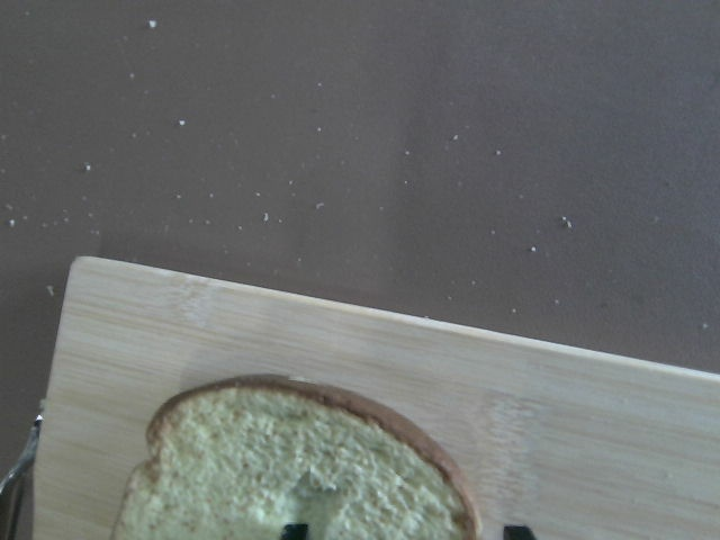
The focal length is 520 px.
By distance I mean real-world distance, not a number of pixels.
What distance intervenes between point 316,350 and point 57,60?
6.54 inches

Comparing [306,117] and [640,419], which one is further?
[306,117]

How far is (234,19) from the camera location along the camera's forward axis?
20.2 cm

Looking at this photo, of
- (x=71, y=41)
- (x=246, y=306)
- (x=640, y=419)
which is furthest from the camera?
(x=71, y=41)

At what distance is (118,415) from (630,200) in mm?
192

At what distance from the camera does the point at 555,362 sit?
16.0cm

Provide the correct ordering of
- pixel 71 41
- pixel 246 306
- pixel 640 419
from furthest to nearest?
1. pixel 71 41
2. pixel 246 306
3. pixel 640 419

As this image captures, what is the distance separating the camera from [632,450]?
0.506 ft

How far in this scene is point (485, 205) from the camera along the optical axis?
18.1 centimetres

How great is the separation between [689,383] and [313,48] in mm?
168

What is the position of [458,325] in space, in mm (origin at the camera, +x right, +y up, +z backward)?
(32, -19, -173)

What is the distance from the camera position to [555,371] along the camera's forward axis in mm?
159

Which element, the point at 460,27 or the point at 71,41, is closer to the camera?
the point at 460,27

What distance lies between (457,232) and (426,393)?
0.06 metres

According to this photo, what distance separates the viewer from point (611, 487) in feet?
0.51

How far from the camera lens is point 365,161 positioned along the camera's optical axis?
0.621 ft

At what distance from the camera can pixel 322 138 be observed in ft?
0.63

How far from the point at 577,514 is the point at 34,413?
20.6cm

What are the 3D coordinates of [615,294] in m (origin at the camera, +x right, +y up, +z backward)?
(0.084, -0.009, -0.171)

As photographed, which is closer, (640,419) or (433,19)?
(640,419)

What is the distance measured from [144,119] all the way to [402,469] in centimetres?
16.4

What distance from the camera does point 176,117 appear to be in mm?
205

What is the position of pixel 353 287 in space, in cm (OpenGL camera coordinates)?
(-0.3, -0.7, -18.8)
